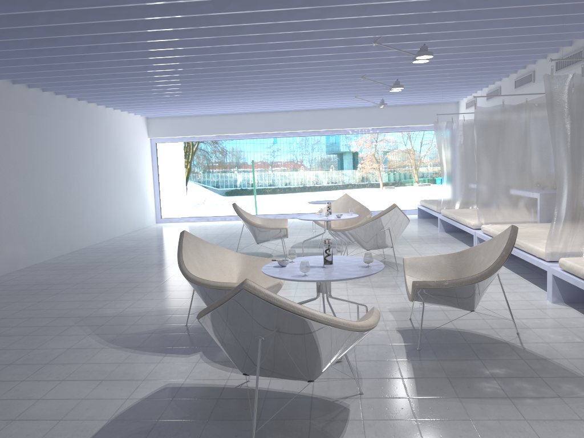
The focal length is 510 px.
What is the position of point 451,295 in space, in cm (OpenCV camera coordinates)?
(100, 48, 316)

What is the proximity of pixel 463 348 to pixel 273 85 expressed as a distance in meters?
5.62

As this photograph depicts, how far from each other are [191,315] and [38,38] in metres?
2.85

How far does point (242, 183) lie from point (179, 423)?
1116 centimetres

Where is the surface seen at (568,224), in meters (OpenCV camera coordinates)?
(2.25, 0.05, 4.12)

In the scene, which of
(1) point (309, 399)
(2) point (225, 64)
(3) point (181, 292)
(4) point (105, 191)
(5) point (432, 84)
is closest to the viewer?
(1) point (309, 399)

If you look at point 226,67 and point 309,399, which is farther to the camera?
point 226,67

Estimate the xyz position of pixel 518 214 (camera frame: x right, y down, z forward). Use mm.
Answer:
(2846, -54, 6348)

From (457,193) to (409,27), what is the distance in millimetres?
4208

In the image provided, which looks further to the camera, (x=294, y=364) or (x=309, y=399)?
(x=309, y=399)

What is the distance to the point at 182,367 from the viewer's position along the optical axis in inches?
124

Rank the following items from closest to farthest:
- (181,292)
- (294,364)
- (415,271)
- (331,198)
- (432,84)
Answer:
1. (294,364)
2. (415,271)
3. (181,292)
4. (432,84)
5. (331,198)

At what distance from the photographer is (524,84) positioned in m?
7.23

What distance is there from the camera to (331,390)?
273cm

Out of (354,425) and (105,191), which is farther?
(105,191)

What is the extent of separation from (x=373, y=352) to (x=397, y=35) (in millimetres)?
3218

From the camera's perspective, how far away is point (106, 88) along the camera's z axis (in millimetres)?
7385

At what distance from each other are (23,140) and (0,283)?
2.14 meters

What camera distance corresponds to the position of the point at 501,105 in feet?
20.4

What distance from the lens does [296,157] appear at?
43.4 feet

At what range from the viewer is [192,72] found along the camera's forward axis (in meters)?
6.54

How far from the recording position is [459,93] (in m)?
9.66

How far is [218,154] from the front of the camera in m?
13.4
